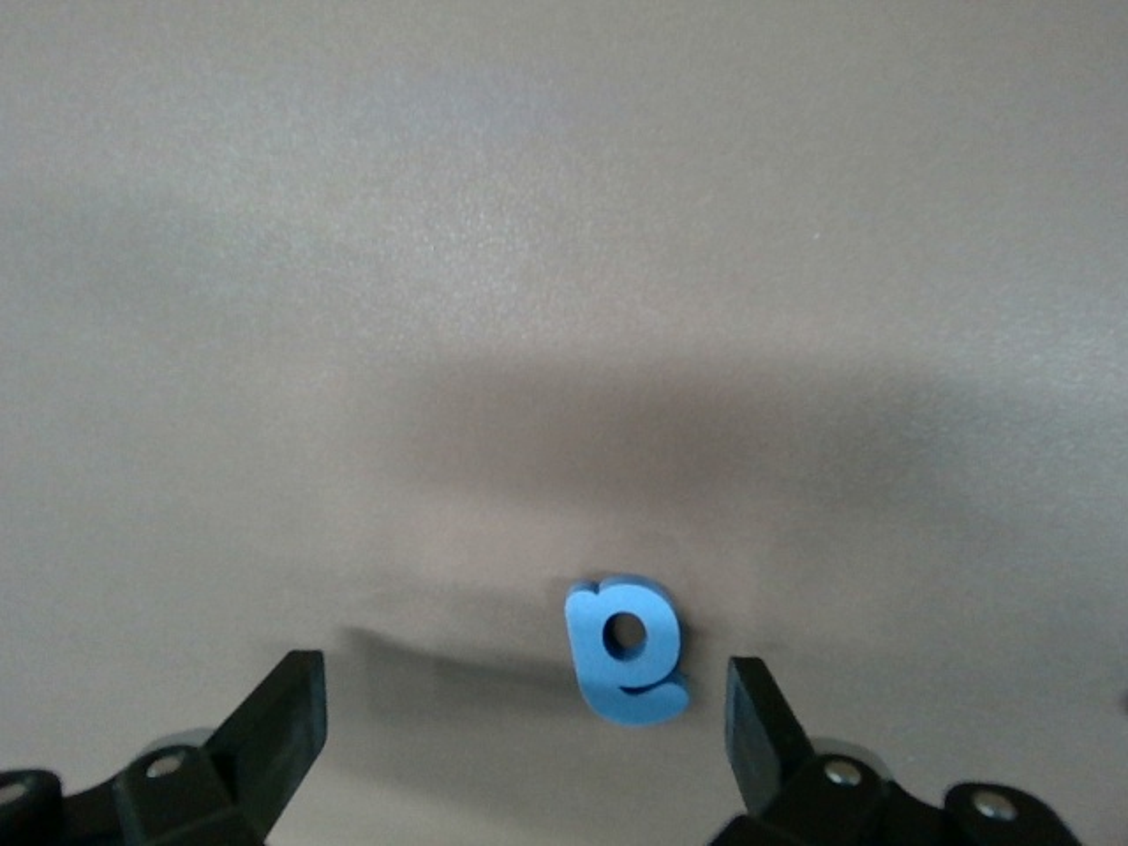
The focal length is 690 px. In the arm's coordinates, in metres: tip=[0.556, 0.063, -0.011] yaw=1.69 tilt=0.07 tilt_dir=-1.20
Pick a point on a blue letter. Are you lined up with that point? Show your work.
Blue letter: at (631, 686)
Spot straight below the gripper: (526, 688)
Gap right in the picture ≈ 0.025 m
Gap up in the picture ≈ 0.005 m
Picture right, in the arm's axes = (cos(yaw), sin(yaw)) = (cos(1.69), sin(1.69)) = (-0.119, 0.993)
Picture up, in the arm's axes = (-sin(yaw), cos(yaw)) = (-0.993, -0.119)
Move = gap right × picture right + gap up × picture up = 0.025 × (-0.119, 0.993) + 0.005 × (-0.993, -0.119) = (-0.008, 0.024) m
New position = tip + move = (0.556, 0.063) + (-0.008, 0.024) = (0.548, 0.087) m
Distance to move = √((-0.008)² + 0.024²) = 0.025 m
Lined up (within 0.02 m)? 0.025 ≥ 0.02, so no
